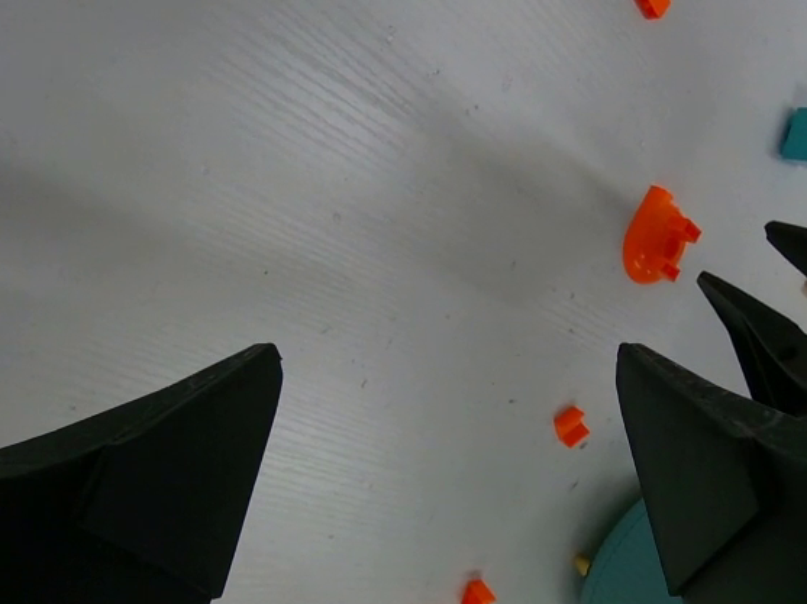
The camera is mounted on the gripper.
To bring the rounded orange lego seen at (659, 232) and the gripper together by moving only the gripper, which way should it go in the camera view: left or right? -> right
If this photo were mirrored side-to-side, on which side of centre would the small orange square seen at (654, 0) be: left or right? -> left
